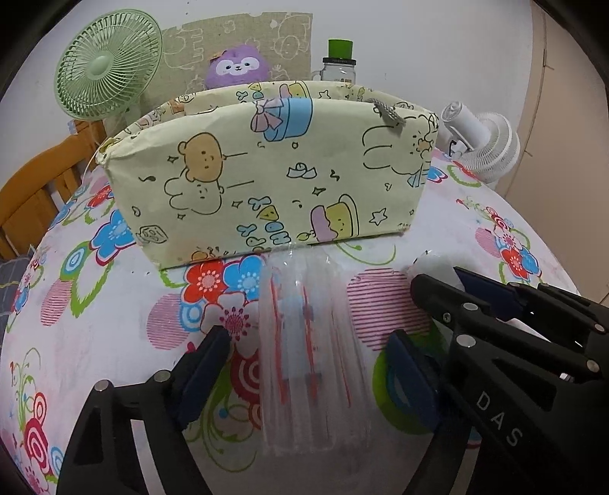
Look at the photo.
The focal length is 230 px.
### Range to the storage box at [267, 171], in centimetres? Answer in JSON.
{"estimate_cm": 10.8}

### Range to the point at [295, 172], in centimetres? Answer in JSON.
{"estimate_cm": 11.3}

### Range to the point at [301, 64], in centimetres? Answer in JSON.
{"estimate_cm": 42.6}

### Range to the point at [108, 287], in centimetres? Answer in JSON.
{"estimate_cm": 13.5}

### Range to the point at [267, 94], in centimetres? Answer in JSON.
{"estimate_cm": 18.7}

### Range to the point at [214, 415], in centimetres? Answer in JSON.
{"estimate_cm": 9.1}

